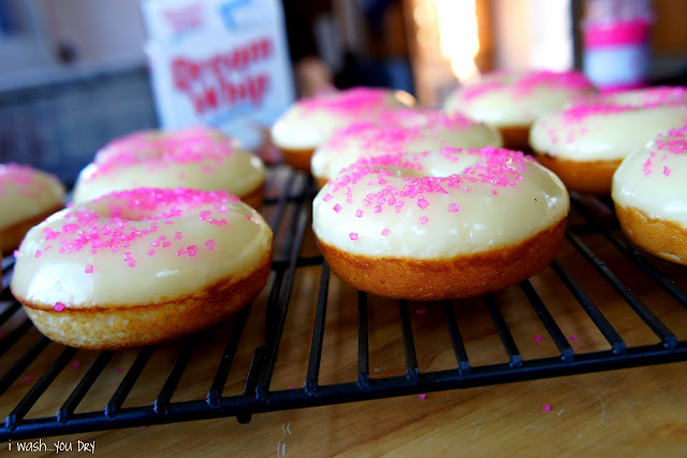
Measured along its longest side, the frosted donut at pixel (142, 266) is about 79 millimeters.
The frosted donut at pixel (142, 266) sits 245 millimeters from the camera.
